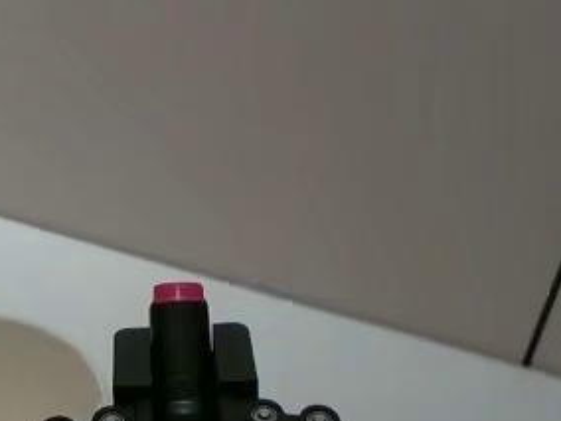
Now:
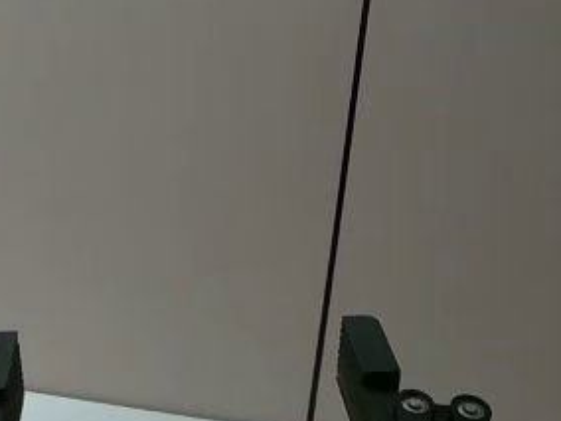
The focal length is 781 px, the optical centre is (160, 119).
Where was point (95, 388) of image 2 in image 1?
[277, 280]
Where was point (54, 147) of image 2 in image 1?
[257, 4]
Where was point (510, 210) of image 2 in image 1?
out of view
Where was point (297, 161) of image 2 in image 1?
out of view
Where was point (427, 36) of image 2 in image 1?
out of view
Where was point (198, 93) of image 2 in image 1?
out of view
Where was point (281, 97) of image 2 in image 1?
out of view
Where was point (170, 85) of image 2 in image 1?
out of view
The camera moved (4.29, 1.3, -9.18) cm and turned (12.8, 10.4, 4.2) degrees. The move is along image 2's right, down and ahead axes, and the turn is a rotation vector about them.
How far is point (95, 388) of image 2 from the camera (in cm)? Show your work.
In image 1: (277, 280)
Lens distortion: small
With the camera's turn undone = (277, 280) rotated by (-12.8, -10.4, -4.2) degrees = (156, 466)
Shift in y = 466 - 388 = 78 px
Pixels from centre = 466 - 119 = 347 px
Depth = (focal length * move down - pixels from centre * move ahead) / shift = (781 * 1.3 - 347 * (-9.18)) / 78 = (1015.3 - (-3185.46)) / 78 = 4200.76 / 78 = 53.9 cm
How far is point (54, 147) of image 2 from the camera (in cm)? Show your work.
In image 1: (257, 4)
Lens distortion: small
With the camera's turn undone = (257, 4) rotated by (-12.8, -10.4, -4.2) degrees = (112, 178)
Shift in x = 112 - 54 = 58 px
Pixels from centre = 112 - 160 = -48 px
Depth = (focal length * move right - pixels from centre * move ahead) / shift = (781 * 4.29 - (-48) * (-9.18)) / 58 = (3350.49 - 440.64) / 58 = 2909.85 / 58 = 50.2 cm
